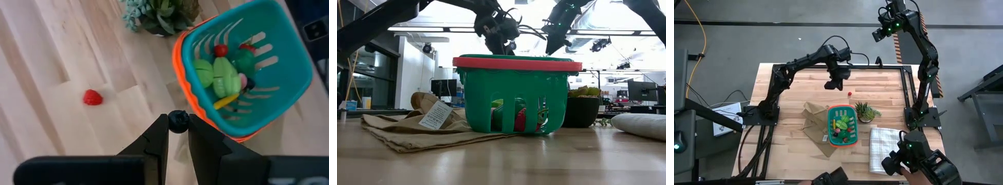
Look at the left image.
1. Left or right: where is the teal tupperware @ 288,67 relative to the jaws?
Looks like right.
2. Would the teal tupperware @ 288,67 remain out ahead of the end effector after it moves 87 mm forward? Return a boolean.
true
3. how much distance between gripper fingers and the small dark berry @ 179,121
About 7 mm straight-line.
